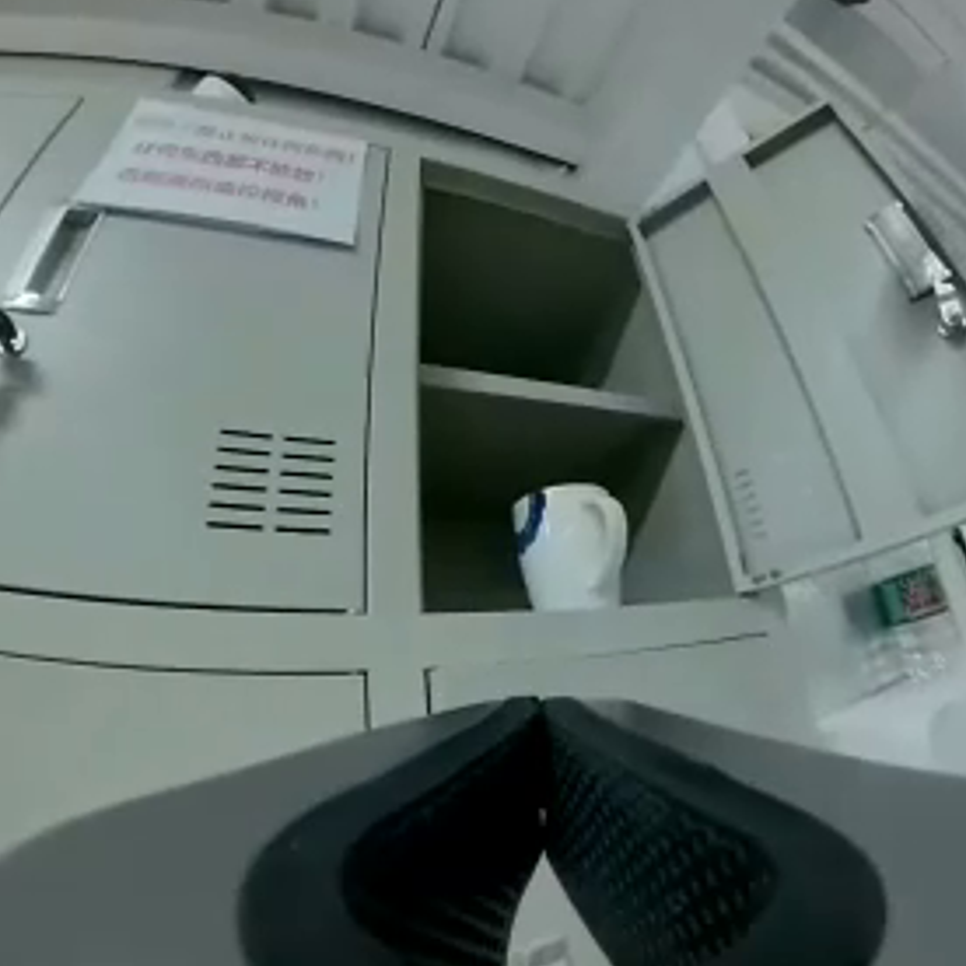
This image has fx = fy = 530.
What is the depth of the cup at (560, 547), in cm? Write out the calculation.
Physical size ~ 7.9 cm
Endpoints: (516, 547), (624, 547)
Apparent size = 624 - 516 = 108 px
Depth = focal length * physical size / apparent size = 530 * 7.9 / 108 = 38.8 cm
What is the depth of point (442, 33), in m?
1.214
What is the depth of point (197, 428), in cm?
26.8
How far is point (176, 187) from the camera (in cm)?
32.8
